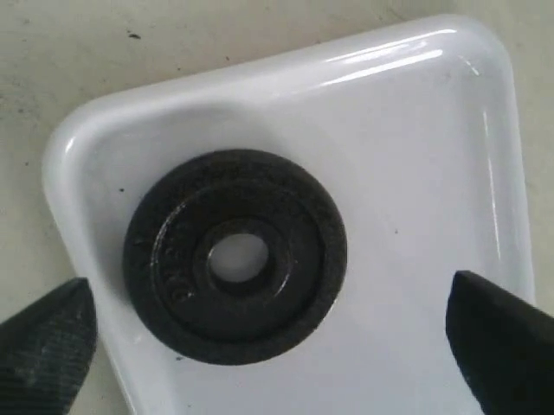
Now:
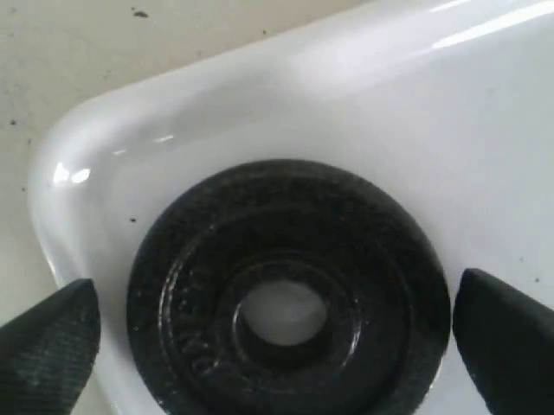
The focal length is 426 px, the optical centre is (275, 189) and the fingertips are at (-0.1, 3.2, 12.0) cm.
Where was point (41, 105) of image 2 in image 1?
[48, 99]
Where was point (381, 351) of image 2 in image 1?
[305, 280]
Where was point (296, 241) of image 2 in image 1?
[251, 204]
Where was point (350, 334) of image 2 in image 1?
[285, 269]
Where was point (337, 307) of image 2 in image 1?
[279, 251]
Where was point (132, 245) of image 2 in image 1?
[122, 208]
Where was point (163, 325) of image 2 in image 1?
[153, 265]
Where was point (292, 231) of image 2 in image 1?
[248, 197]
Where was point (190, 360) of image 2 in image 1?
[170, 291]
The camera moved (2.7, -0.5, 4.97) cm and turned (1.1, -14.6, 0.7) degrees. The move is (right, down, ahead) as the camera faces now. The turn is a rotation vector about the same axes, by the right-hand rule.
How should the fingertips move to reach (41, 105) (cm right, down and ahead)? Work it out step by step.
In image 1: (48, 99)
Lens distortion: small
Corrected for the turn = (48, 99) rotated by (-1.1, 14.6, -0.7) degrees = (173, 117)
Disparity in x = 173 − 41 = 132 px
Pixels from centre = 173 − 275 = -102 px
Depth = (focal length × move right − pixels from centre × move ahead) ÷ disparity = (426 × 2.7 − (-102) × 4.97) ÷ 132 = (1150.2 − (-506.94)) ÷ 132 = 1657.14 ÷ 132 = 12.6 cm
Right of the camera = (x − centre x) × depth ÷ focal length = (41 − 275) × 12.6 ÷ 426 = -6.9 cm
Down from the camera = (y − centre y) × depth ÷ focal length = (105 − 189) × 12.6 ÷ 426 = -2.5 cm
Offset = (right, down, depth) − fingertips = (-6.9, -2.5, 12.6) − (-0.1, 3.2, 12.0) = (-6.8, -5.7, 0.6) cm
Between the fingers? no
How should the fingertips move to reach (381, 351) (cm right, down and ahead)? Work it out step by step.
In image 1: (305, 280)
Lens distortion: small
Corrected for the turn = (305, 280) rotated by (-1.1, 14.6, -0.7) degrees = (420, 293)
Disparity in y = 293 − 351 = -58 px
Pixels from centre = 293 − 189 = 104 px
Depth = (focal length × move down − pixels from centre × move ahead) ÷ disparity = (426 × (-0.5) − 104 × 4.97) ÷ (-58) = (-213 − 516.88) ÷ (-58) = -729.88 ÷ (-58) = 12.6 cm
Right of the camera = (x − centre x) × depth ÷ focal length = (381 − 275) × 12.6 ÷ 426 = 3.1 cm
Down from the camera = (y − centre y) × depth ÷ focal length = (351 − 189) × 12.6 ÷ 426 = 4.8 cm
Offset = (right, down, depth) − fingertips = (3.1, 4.8, 12.6) − (-0.1, 3.2, 12.0) = (3.2, 1.6, 0.6) cm
Between the fingers? maybe
